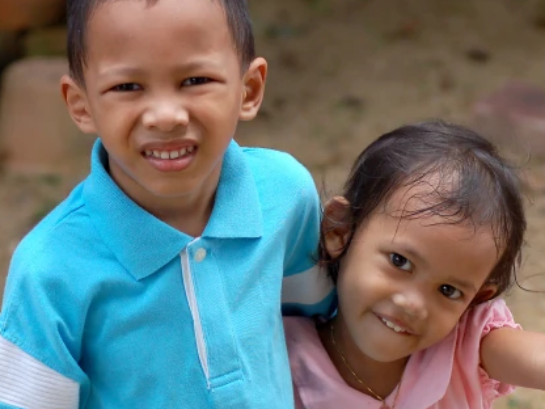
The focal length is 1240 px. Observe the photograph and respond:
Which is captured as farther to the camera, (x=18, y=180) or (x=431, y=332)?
(x=18, y=180)

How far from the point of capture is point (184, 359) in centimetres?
147

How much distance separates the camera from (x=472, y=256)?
1.59 meters

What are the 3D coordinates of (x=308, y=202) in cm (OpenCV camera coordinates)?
(5, 0, 170)

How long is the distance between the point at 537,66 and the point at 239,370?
3.51 meters

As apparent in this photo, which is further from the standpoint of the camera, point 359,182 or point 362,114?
point 362,114

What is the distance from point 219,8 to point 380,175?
358 millimetres

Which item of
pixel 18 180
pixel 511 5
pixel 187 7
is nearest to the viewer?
pixel 187 7

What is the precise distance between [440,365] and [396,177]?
271 mm

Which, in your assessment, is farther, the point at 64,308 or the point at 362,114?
the point at 362,114

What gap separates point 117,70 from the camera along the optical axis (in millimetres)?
1413

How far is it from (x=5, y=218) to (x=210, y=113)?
8.27 feet

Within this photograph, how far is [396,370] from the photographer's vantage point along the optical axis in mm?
1737

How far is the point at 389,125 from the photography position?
437 centimetres

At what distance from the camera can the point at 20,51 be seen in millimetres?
4357

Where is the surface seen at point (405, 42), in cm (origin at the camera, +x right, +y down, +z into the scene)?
(54, -65, 499)

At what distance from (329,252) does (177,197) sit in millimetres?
283

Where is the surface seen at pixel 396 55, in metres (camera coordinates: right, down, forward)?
(0.49, -0.59, 4.89)

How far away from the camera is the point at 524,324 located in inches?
131

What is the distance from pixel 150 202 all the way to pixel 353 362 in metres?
0.40

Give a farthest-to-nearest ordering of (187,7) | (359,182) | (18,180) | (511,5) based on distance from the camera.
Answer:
1. (511,5)
2. (18,180)
3. (359,182)
4. (187,7)

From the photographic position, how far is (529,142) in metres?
4.17

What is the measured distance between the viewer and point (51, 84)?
4.07 metres
